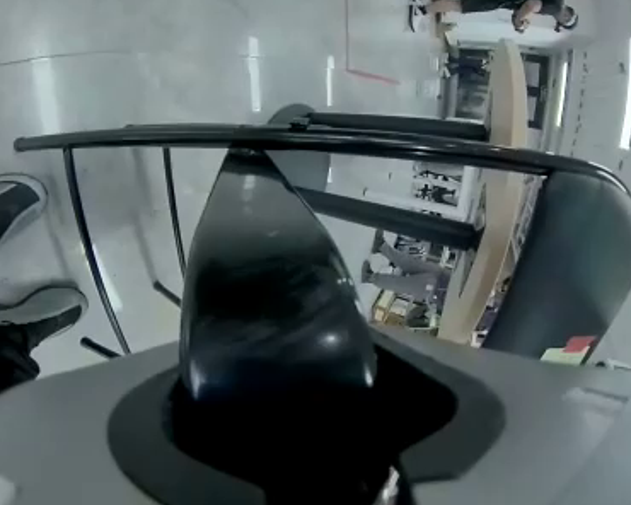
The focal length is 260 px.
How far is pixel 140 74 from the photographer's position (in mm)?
435

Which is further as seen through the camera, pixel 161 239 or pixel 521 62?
pixel 161 239

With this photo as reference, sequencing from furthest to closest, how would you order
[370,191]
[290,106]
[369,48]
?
1. [370,191]
2. [369,48]
3. [290,106]

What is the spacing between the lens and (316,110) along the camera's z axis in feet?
3.512

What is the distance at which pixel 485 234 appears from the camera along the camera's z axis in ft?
1.469

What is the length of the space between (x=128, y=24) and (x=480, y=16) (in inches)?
208.96

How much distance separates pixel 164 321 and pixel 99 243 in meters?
0.343

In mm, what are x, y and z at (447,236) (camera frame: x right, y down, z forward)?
(328, -33, 605)

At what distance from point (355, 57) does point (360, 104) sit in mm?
302

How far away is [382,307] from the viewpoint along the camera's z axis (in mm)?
3403

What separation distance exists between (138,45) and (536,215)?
815mm

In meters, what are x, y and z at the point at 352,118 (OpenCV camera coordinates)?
(0.147, -0.517, 0.908)

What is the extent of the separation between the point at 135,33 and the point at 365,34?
1437 mm

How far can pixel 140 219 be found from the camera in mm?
586

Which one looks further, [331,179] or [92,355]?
[331,179]

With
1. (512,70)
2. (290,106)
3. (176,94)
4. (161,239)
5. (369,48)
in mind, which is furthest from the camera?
(369,48)

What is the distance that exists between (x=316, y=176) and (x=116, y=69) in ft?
3.053

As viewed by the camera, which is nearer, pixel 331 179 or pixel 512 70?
pixel 512 70

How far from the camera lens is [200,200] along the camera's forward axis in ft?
2.379

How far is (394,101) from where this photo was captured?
2.032 m

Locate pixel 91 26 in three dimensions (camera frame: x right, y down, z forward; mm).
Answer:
(-471, -445, 293)

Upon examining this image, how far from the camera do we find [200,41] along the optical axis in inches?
20.18

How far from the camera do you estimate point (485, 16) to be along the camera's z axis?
2757mm
